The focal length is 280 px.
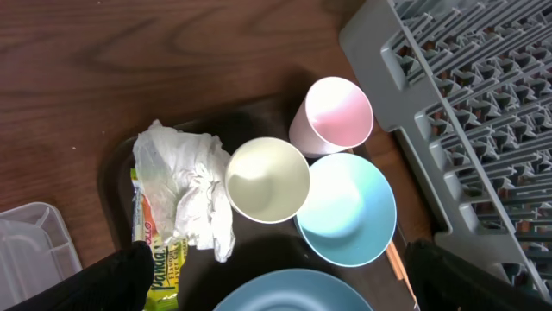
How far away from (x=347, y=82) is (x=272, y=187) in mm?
134

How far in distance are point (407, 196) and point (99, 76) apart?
410 millimetres

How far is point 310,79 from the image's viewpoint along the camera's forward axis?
38.9cm

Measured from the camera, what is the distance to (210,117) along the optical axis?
0.334 metres

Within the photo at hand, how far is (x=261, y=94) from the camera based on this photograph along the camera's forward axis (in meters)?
0.362

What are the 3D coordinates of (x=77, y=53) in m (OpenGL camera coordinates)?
(-0.228, 0.116, -0.315)

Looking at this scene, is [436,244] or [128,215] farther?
[436,244]

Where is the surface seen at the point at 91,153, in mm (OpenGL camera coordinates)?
(-195, 3, -292)

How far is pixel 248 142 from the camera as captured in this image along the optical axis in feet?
0.813

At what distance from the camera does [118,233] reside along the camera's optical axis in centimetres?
27.6

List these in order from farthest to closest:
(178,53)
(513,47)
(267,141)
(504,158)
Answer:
(513,47), (504,158), (178,53), (267,141)

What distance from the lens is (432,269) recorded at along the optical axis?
80 millimetres

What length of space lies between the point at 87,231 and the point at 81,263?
0.030m

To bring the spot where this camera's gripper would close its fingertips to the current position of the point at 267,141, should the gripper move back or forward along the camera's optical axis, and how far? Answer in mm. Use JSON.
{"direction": "forward", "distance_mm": 158}

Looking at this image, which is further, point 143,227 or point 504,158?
point 504,158

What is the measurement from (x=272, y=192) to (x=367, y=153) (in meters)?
0.174

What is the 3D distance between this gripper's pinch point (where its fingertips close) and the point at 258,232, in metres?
0.225

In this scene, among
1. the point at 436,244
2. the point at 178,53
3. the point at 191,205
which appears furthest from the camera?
the point at 436,244

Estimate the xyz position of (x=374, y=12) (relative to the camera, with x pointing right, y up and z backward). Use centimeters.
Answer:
(12.2, 18.1, -35.1)

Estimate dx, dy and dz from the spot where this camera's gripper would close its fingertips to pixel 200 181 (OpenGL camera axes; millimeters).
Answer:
(-78, 8, -192)

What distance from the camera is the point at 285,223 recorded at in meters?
0.325

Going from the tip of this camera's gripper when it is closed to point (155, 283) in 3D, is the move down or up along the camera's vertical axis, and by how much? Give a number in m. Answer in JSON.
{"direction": "down", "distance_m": 0.085}

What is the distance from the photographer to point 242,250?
0.996ft

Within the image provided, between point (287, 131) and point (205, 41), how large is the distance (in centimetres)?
15.9

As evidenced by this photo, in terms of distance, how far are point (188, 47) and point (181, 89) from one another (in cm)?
6.0

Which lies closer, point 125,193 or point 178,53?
point 125,193

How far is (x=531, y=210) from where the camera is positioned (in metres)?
0.398
